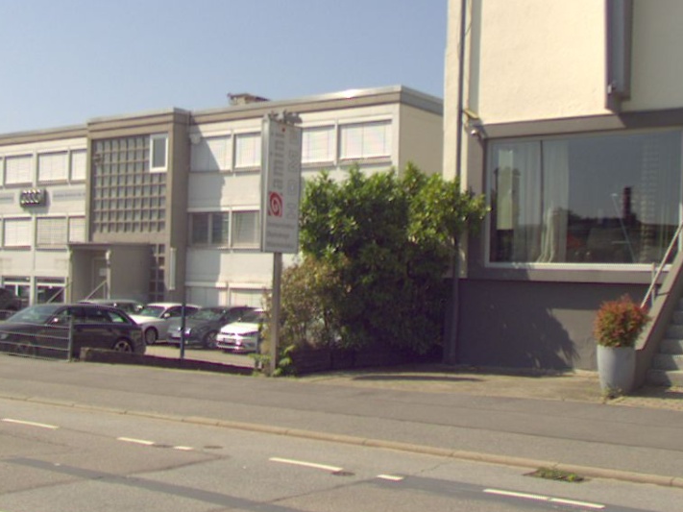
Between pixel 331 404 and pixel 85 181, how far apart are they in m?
31.7

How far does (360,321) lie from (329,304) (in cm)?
187

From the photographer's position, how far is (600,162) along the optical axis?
20.8 m

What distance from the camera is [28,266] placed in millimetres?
45271

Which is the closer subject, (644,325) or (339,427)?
(339,427)

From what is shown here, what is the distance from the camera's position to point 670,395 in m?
12.8

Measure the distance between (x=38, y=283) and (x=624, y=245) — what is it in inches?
1305

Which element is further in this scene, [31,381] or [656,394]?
[31,381]

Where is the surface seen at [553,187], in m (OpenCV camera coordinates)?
(3.71, -1.17, 17.68)

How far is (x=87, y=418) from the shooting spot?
11.7 metres

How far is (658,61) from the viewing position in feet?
53.6

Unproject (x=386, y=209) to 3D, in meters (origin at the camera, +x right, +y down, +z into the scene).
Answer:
(0.75, -0.78, 16.92)

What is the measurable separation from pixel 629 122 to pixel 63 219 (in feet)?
107

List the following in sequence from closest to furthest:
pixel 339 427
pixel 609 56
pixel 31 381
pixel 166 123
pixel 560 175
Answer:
pixel 339 427 < pixel 31 381 < pixel 609 56 < pixel 560 175 < pixel 166 123

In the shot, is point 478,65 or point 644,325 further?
point 478,65

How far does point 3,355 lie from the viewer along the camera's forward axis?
17.9 meters

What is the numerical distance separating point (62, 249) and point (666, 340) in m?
34.8

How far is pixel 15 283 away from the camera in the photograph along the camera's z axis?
45835mm

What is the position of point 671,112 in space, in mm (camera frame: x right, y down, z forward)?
(5228, -2221, 16143)

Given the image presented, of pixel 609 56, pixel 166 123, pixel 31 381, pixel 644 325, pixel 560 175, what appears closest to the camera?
pixel 644 325

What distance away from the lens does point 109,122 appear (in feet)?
134

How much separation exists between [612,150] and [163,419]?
12.1 metres

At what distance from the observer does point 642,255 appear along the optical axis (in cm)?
1902
